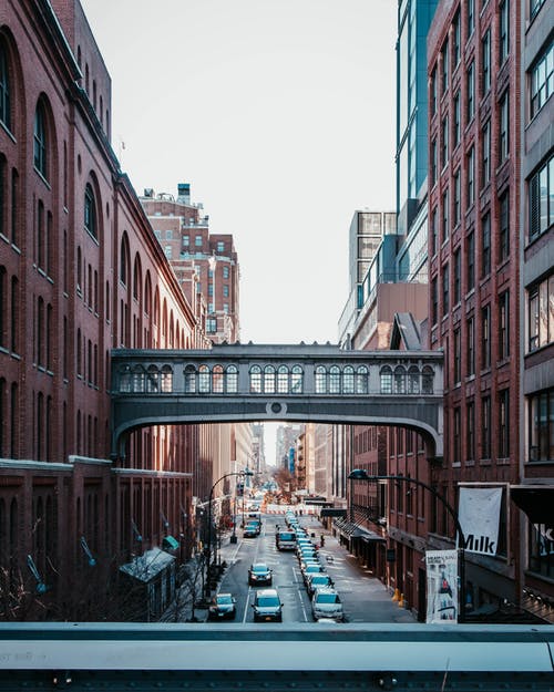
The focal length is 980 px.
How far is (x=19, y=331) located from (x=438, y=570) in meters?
14.3

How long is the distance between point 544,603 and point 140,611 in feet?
39.1

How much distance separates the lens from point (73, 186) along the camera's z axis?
3691cm

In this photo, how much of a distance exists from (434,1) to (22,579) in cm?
6489

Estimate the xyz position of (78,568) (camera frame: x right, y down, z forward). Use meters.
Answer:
(-6.83, 7.65, 33.59)

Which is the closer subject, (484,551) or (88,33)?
(484,551)

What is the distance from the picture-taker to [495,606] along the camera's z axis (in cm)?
3238

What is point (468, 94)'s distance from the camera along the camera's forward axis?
40.1 metres

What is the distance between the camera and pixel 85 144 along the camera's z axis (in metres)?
39.9

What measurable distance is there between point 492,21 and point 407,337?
2186 centimetres

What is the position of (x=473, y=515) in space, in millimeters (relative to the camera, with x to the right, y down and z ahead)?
(7181, 6190, 35719)

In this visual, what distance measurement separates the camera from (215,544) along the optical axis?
71.1 metres

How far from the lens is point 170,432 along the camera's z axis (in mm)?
72062

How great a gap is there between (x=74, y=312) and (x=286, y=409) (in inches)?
512

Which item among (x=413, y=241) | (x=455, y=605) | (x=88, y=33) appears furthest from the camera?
(x=413, y=241)

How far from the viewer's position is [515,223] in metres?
31.3

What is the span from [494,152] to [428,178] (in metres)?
16.2

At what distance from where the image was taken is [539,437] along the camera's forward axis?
29.3 metres

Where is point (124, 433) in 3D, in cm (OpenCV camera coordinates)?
(-744, 427, 4775)

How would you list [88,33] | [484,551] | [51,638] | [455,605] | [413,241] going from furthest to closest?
[413,241] > [88,33] > [484,551] > [455,605] > [51,638]

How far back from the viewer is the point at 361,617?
49.3m

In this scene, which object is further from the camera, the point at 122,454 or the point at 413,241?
the point at 413,241

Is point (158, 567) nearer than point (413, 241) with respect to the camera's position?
Yes
